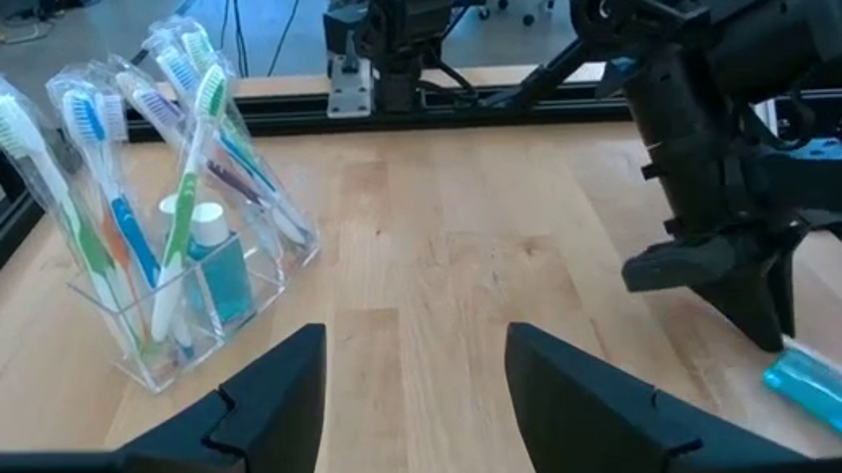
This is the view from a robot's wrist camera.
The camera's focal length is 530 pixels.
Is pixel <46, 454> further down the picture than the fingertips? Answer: Yes.
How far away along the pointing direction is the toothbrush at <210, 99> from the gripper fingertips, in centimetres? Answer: Looks like 22 centimetres.
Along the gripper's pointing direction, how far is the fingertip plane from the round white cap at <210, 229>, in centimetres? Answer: Roughly 23 centimetres.
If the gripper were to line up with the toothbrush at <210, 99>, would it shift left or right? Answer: Hmm, left.
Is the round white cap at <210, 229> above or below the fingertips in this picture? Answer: In the picture, the round white cap at <210, 229> is above the fingertips.
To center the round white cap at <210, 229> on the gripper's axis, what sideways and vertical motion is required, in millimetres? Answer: To line the gripper up with the round white cap at <210, 229> in its own frame, it should move 110 millimetres to the left and 49 millimetres down.
